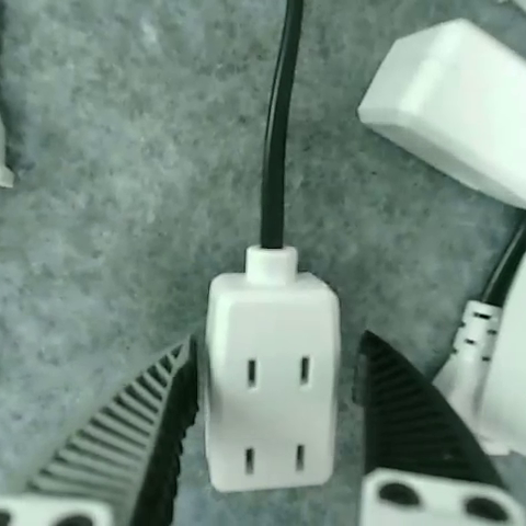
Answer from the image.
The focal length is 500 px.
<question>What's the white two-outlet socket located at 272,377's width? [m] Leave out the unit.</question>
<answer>0.029</answer>
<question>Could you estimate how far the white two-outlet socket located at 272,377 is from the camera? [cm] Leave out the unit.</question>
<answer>11.0</answer>
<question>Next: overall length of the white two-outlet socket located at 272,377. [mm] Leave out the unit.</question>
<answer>56</answer>
